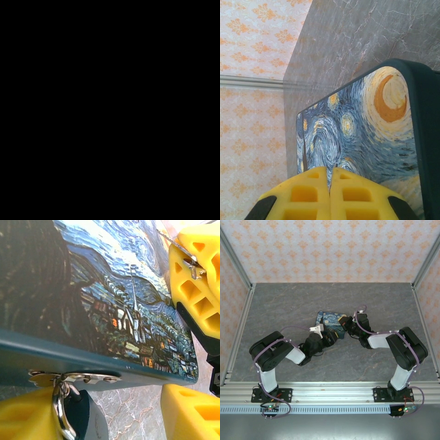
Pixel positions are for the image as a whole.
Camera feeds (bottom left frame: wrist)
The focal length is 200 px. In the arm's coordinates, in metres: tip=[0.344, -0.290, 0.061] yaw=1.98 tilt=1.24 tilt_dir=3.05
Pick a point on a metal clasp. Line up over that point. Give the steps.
Metal clasp: at (86, 377)
Where the gripper would land: (115, 393)
Gap right in the image ≈ -0.031 m
Gap up in the image ≈ -0.001 m
Image right, in the arm's axes = (cos(yaw), sin(yaw)) = (cos(1.98), sin(1.98)) = (-0.398, 0.917)
Image up, in the arm's axes = (-sin(yaw), cos(yaw)) = (-0.917, -0.398)
Move = gap right × image right + gap up × image up = -0.031 × (-0.398, 0.917) + (-0.001) × (-0.917, -0.398) = (0.013, -0.028) m
Goal = tip + move = (0.344, -0.290) + (0.013, -0.028) = (0.357, -0.318) m
Distance to move = √(0.013² + (-0.028)²) = 0.031 m
Lined up to begin with (within 0.02 m)? 0.031 ≥ 0.02, so no
